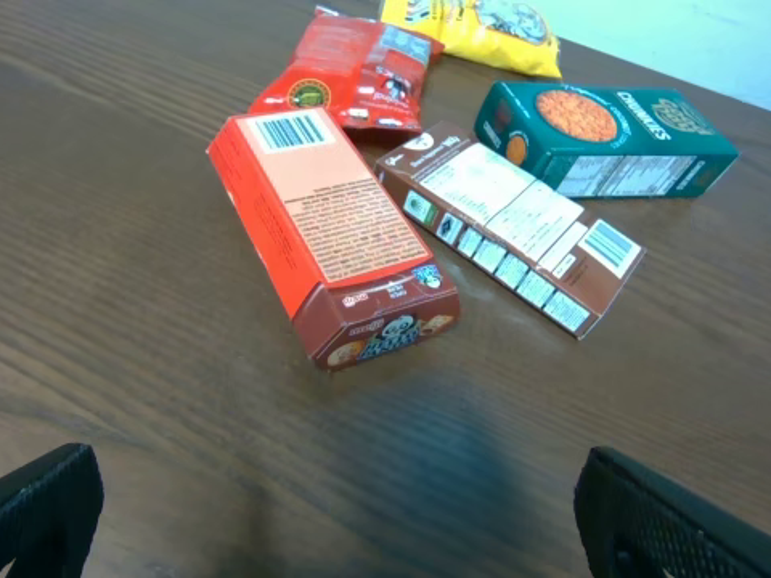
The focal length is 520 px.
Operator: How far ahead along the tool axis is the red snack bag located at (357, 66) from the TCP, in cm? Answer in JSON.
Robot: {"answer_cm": 31.6}
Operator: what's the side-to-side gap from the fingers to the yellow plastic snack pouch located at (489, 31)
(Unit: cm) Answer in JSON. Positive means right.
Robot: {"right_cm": 12.8}
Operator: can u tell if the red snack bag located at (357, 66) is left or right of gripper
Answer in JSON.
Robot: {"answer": "right"}
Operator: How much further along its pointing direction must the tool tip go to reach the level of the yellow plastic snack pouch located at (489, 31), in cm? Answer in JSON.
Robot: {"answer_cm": 41.3}
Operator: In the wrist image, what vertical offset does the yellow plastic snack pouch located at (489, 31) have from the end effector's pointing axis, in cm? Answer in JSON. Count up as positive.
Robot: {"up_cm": 7.6}
